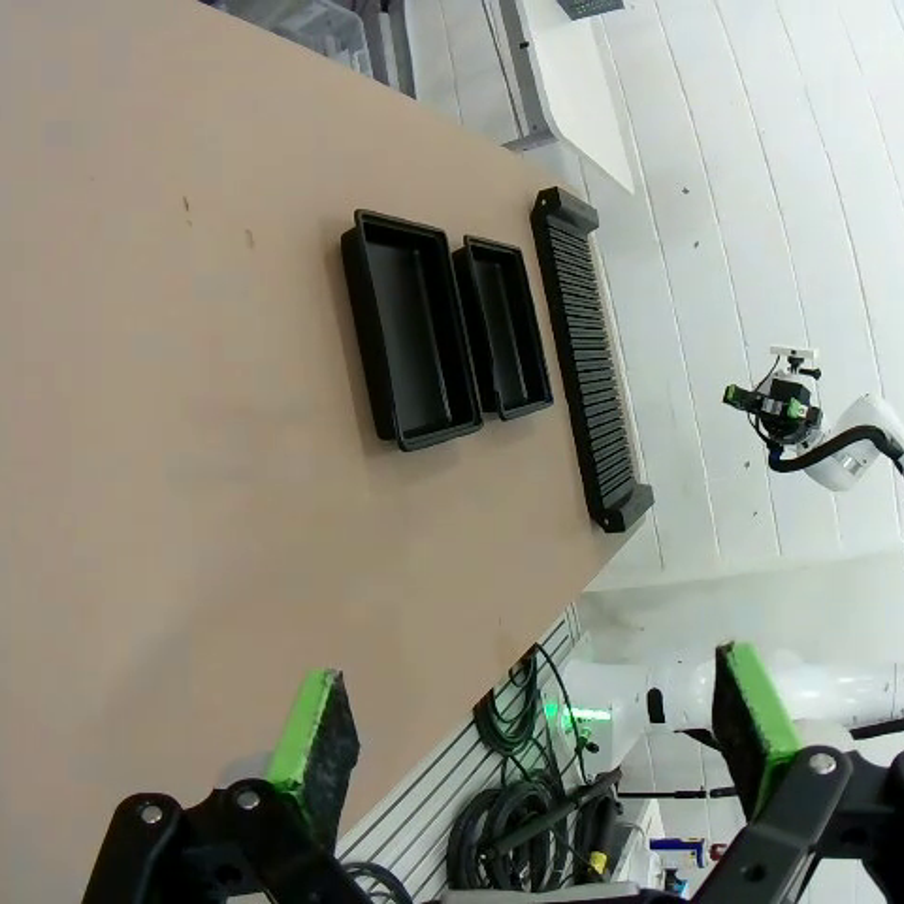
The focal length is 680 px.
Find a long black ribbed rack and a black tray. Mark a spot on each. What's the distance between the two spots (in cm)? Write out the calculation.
Long black ribbed rack: at (564, 221), depth ≈ 91.0 cm
Black tray: at (396, 258), depth ≈ 56.9 cm
Gap in the image plane ≈ 21.9 cm
Depth gap = 91.0 - 56.9 = 34.1 cm
Distance = √(gap in the image plane² + depth gap²) = √(21.9² + 34.1²) = 40.5 cm
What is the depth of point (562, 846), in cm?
96.2
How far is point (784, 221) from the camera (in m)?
1.839
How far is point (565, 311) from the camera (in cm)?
89.7
